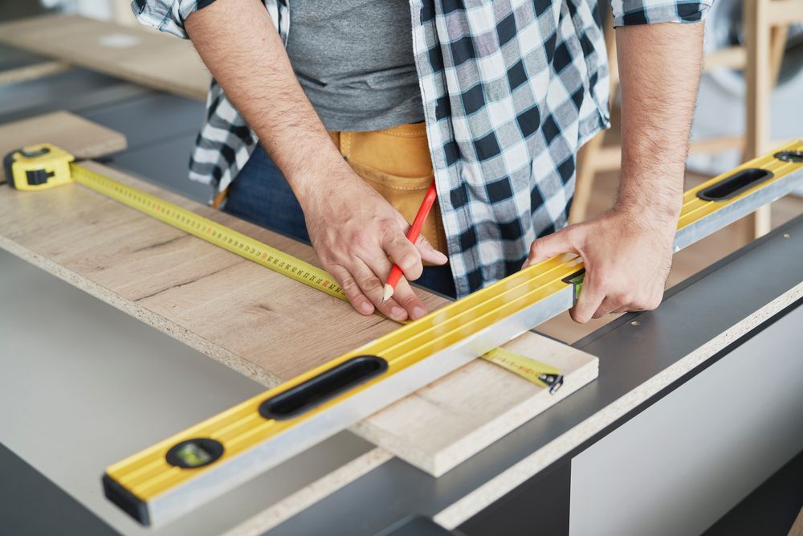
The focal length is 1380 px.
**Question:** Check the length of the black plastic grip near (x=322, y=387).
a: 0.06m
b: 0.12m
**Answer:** b: 0.12m

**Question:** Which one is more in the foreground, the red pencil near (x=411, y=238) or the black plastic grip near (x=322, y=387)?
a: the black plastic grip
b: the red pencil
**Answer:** a: the black plastic grip

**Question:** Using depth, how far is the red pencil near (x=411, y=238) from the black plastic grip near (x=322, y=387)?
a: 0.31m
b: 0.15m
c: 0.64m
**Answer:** a: 0.31m

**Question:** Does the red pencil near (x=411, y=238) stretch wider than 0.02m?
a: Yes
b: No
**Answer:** b: No

